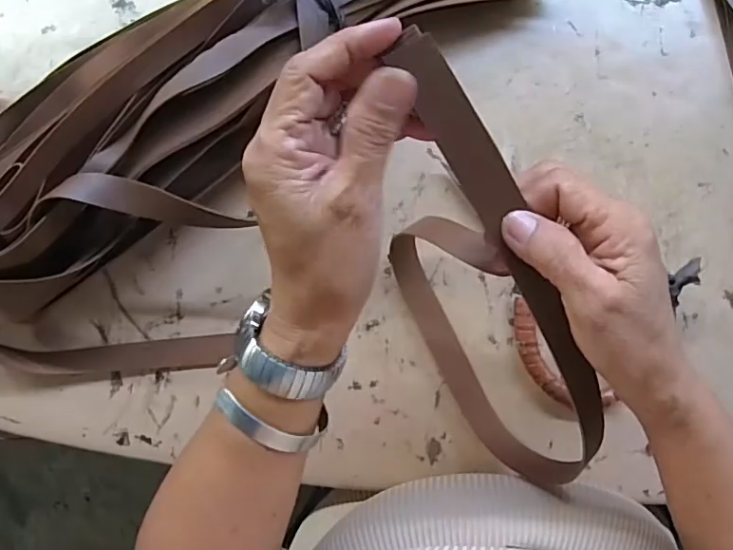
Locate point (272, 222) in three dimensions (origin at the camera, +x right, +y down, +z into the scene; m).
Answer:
(-0.034, -0.019, 0.209)

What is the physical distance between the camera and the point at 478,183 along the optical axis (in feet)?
0.728

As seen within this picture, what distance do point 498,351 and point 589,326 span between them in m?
0.156

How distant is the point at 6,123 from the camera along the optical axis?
1.229 ft

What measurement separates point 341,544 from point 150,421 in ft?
0.541

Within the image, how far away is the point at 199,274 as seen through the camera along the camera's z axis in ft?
1.279

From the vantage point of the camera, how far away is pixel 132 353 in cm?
39.8

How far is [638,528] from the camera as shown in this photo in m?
0.297

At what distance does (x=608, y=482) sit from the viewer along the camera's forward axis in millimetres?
350

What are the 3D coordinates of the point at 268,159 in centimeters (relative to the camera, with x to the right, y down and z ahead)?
(-3.5, -4.1, 20.1)

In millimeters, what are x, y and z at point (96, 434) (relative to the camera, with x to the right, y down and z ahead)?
(-207, 118, 399)

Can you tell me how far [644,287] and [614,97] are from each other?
0.197 m

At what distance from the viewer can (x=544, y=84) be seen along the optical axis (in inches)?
14.05

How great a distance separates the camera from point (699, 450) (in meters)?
0.224

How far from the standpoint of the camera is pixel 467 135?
216mm

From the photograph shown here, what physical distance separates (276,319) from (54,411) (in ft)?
0.930
